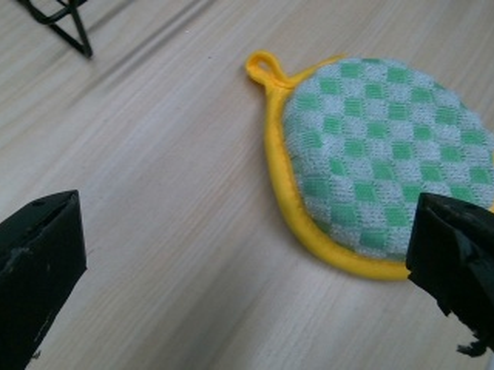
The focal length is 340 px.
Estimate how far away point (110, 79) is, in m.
0.188
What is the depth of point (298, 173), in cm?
15.4
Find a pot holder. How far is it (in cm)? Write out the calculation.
Pixel: (388, 162)
Opposite edges: (270, 179), (487, 129)
Size in the image = √((487 - 270)² + (179 - 129)²) = 223 px
Actual size ≈ 10.9 cm
Distance = focal length · actual size / size in the image = 340 · 10.9 / 223 = 16.6 cm
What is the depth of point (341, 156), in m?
0.153
